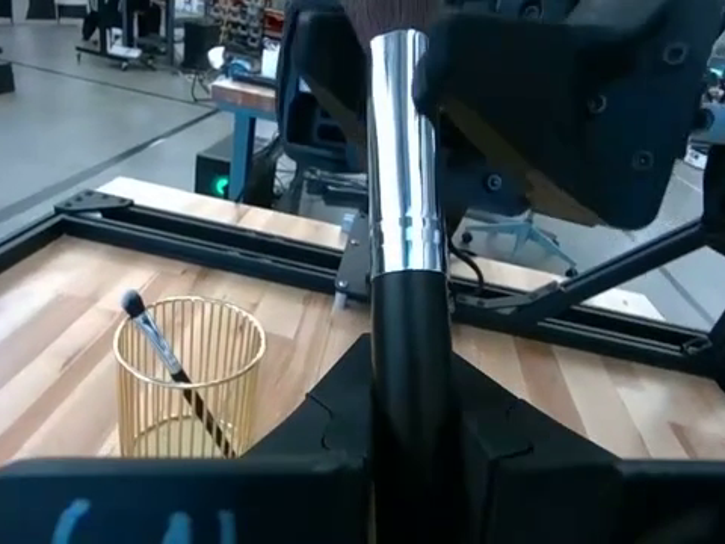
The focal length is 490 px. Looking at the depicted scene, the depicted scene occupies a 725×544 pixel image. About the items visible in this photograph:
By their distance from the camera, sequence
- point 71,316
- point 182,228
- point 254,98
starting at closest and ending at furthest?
point 71,316, point 182,228, point 254,98

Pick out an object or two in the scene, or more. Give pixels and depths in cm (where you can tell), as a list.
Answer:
- cup (192, 372)
- held brush (405, 227): 8.2 cm

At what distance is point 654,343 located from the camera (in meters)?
0.537

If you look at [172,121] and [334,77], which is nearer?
[334,77]

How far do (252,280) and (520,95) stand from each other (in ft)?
1.501

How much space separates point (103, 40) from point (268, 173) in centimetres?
374.8

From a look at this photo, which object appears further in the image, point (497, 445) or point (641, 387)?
point (641, 387)

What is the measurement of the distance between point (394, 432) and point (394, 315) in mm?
18

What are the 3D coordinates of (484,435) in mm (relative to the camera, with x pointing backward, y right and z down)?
(-64, 16, 22)

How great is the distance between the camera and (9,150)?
2.759 m

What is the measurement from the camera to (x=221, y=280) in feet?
1.687

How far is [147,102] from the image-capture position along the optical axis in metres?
4.144

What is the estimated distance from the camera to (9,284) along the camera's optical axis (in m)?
0.436

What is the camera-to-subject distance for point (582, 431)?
1.366 ft

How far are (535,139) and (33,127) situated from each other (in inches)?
151.68

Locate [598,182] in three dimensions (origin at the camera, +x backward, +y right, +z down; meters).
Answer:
(-0.122, 0.059, -0.022)

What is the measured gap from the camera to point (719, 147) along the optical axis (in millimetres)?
130

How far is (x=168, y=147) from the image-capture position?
10.804 ft
